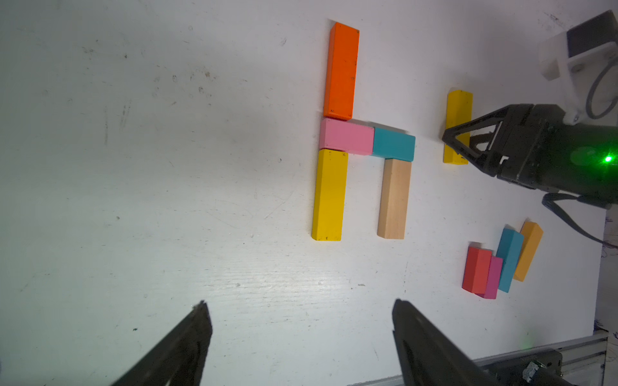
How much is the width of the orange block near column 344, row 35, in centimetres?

~3.1 cm.

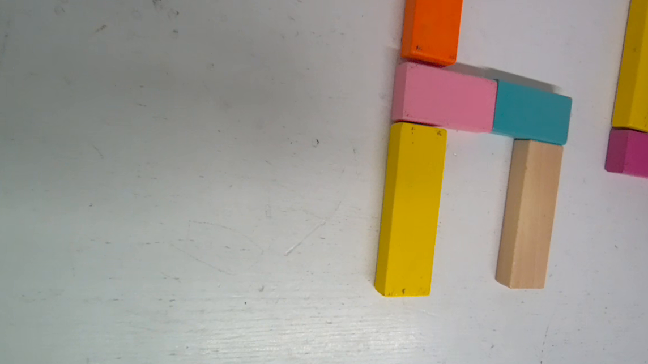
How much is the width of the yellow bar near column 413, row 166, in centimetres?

~3.1 cm.

